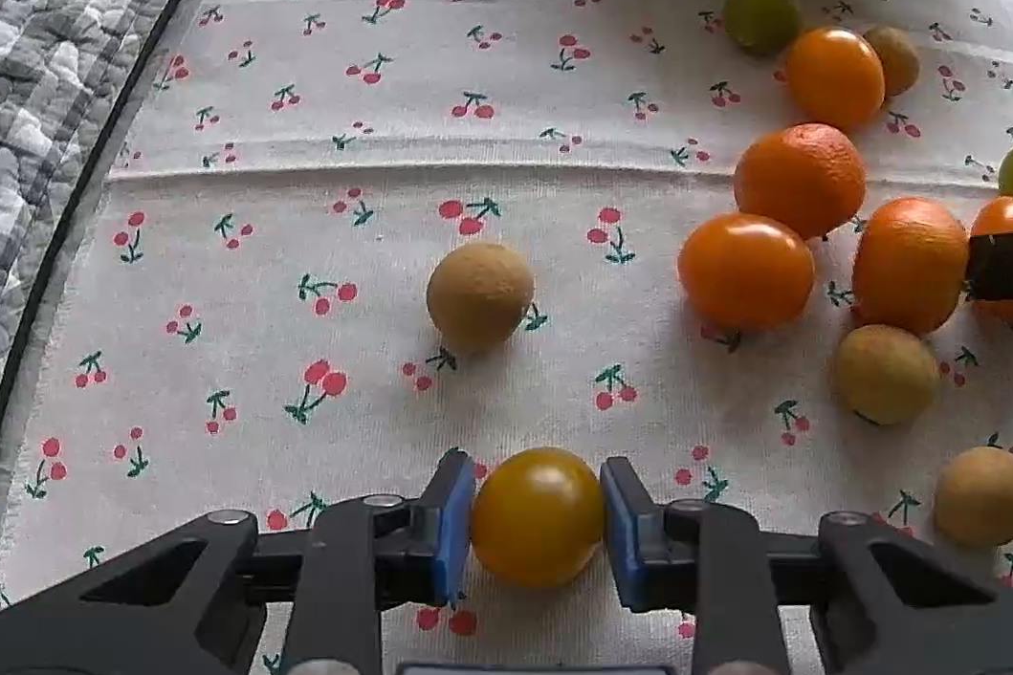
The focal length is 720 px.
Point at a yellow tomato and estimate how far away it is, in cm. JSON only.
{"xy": [536, 515], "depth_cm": 12.7}
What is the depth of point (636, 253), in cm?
19.8
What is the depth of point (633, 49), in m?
0.238
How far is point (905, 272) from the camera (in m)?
0.165
